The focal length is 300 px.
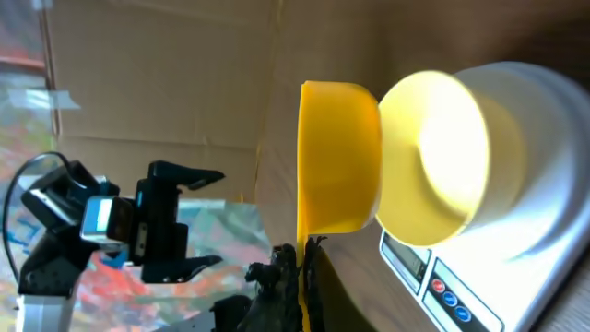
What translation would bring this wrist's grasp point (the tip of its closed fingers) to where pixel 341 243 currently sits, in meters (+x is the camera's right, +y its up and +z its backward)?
(0.077, -0.088, -0.369)

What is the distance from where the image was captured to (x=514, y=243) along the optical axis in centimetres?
18.4

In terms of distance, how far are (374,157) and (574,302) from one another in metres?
0.186

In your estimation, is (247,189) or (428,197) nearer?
(428,197)

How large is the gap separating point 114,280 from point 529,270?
1255 millimetres

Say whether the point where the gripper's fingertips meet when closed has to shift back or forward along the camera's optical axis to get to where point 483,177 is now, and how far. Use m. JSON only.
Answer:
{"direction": "forward", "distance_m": 0.059}

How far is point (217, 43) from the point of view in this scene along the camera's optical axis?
0.878 meters

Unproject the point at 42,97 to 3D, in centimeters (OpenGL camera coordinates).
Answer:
(-70.3, 18.9, -83.5)

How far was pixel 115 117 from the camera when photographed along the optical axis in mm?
892

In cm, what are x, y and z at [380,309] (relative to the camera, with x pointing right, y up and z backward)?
(10.8, -17.8, -36.6)

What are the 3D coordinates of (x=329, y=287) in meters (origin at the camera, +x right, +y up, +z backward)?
(0.008, -0.028, -0.067)

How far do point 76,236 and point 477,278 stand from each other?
0.433 m

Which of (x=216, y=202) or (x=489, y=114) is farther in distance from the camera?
(x=216, y=202)

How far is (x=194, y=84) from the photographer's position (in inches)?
35.72

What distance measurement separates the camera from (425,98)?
21.7 centimetres

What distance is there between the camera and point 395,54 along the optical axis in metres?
0.359

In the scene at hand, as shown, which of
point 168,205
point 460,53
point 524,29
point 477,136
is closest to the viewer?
point 477,136

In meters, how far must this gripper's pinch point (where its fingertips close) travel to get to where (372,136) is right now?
0.055

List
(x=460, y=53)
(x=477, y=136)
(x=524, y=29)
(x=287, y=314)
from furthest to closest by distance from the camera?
(x=460, y=53) → (x=524, y=29) → (x=477, y=136) → (x=287, y=314)

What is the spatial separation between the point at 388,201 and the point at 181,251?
0.258 m

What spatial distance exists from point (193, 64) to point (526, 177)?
2.904 feet

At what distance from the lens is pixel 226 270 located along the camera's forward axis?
119.4cm

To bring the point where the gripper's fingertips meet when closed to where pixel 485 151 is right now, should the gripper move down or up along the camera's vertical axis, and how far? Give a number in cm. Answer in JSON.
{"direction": "up", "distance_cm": 4.1}

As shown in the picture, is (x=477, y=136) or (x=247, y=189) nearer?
(x=477, y=136)

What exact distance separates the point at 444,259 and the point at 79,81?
98.8cm

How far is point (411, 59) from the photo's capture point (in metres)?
0.332

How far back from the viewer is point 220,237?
3.733ft
